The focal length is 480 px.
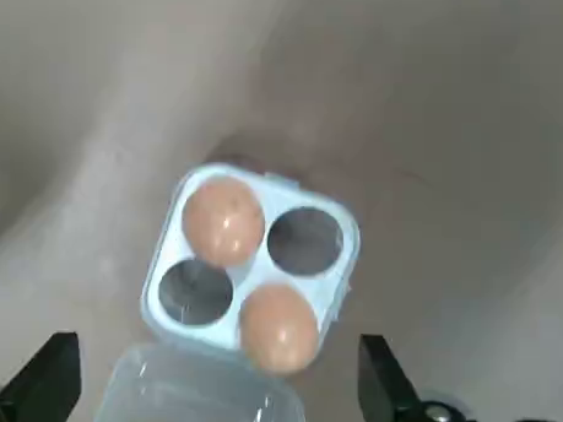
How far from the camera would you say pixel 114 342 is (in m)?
0.296

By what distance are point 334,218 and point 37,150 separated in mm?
175

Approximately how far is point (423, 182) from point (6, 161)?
24.7 cm

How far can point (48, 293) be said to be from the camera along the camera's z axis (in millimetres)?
285

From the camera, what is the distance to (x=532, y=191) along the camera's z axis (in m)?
0.299

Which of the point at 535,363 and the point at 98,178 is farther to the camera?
the point at 535,363

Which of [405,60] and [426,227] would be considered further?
[426,227]

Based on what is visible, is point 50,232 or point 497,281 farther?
point 497,281

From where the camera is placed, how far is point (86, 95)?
261 mm

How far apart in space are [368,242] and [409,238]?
0.025m

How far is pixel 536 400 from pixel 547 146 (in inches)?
6.65

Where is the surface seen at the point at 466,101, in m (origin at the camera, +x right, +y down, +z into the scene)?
(0.108, -0.064, 0.283)

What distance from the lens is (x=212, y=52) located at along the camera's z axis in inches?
10.32

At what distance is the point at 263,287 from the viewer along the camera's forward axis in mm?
256

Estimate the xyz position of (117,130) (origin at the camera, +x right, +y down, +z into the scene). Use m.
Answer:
(-0.095, -0.047, 0.267)

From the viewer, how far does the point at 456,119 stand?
0.284 m

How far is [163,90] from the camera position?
264 mm
